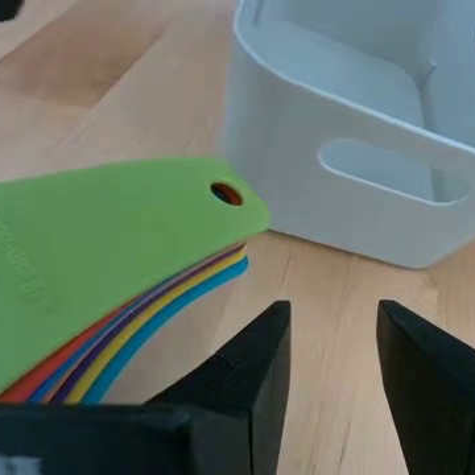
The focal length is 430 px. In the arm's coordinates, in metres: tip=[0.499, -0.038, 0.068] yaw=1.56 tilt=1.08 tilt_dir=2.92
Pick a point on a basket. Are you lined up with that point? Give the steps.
Basket: at (395, 172)
Spot straight below the gripper: (257, 399)
Error right in the image ≈ 0.071 m
Error up in the image ≈ 0.135 m
Image right, in the arm's axes = (cos(yaw), sin(yaw)) = (cos(1.56), sin(1.56)) = (0.011, 1.000)
Image up, in the arm's axes = (-sin(yaw), cos(yaw)) = (-1.000, 0.011)
Move = error right · image right + error up · image up = 0.071 · (0.011, 1.000) + 0.135 · (-1.000, 0.011) = (-0.134, 0.072) m
New position = tip + move = (0.499, -0.038) + (-0.134, 0.072) = (0.365, 0.034) m
Length of the move = √((-0.134)² + 0.072²) = 0.152 m
Lined up (within 0.02 m)? 0.152 ≥ 0.02, so no
